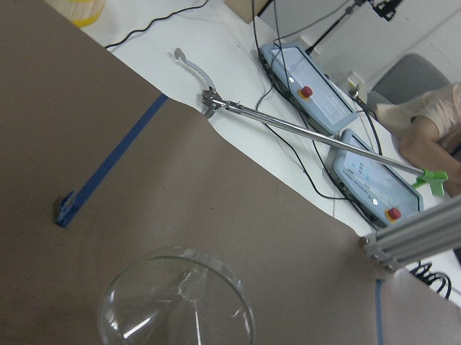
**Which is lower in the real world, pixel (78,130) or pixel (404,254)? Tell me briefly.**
Pixel (78,130) is lower.

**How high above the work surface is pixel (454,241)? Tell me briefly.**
Its height is 111 mm.

